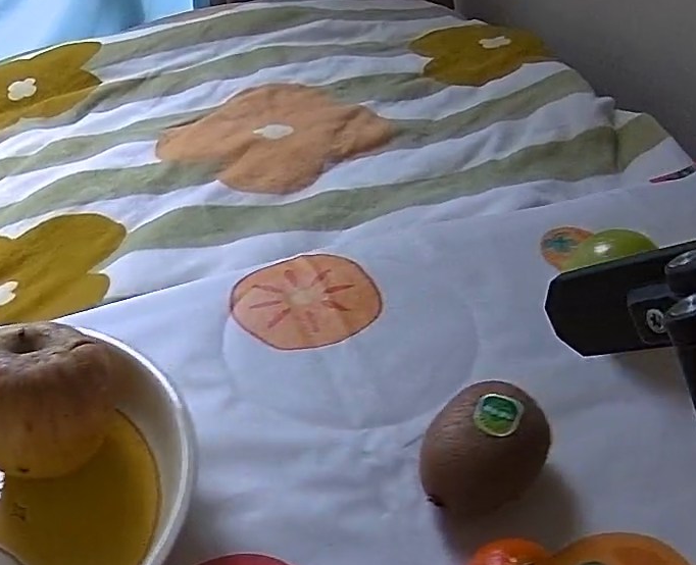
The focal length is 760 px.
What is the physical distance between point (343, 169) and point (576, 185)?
271mm

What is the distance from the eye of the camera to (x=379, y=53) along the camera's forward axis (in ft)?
3.826

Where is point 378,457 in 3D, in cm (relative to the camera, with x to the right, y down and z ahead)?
(1.4, 7.7, 33.2)

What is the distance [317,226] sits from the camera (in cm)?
79.8

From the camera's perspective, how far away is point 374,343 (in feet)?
1.286

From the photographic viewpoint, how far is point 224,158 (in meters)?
0.909

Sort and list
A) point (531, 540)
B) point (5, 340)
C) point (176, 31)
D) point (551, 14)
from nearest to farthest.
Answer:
point (531, 540) → point (5, 340) → point (176, 31) → point (551, 14)

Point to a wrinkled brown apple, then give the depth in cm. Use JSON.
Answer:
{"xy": [35, 400], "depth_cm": 27.8}

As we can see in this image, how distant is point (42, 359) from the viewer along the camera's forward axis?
0.287 m

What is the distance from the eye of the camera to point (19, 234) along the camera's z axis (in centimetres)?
80.3

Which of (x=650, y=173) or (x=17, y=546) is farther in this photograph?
(x=650, y=173)

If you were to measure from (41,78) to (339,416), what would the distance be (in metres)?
1.000

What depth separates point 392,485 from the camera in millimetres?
320

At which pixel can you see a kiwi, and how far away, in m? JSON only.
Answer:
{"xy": [487, 448], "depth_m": 0.295}

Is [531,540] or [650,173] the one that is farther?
[650,173]

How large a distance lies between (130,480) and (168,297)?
0.143 m

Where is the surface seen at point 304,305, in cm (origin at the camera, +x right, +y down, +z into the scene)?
(-2.4, 1.3, 41.5)

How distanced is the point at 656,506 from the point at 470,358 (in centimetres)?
12.1

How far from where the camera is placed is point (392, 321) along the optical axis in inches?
15.95
